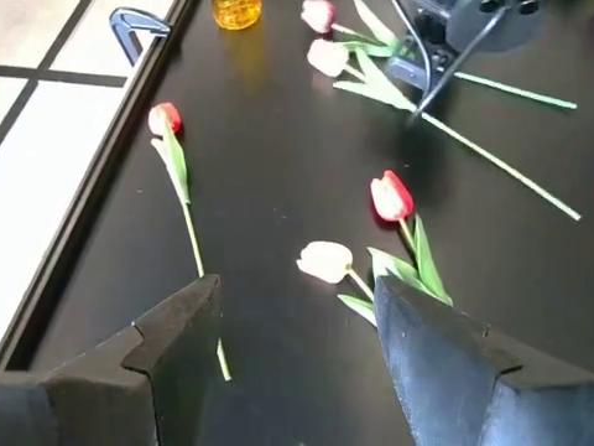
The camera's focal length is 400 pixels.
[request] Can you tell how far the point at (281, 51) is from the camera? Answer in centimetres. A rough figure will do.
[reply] It's roughly 53 cm from the lens.
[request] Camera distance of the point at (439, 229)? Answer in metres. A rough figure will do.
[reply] Looks like 0.40 m.
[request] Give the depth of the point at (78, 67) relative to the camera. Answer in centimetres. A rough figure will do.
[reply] Somewhere near 187 cm.
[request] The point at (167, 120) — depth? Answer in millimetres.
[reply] 460 mm, roughly.
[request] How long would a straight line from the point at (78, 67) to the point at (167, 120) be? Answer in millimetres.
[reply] My estimate is 1802 mm.
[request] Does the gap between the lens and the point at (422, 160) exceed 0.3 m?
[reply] yep
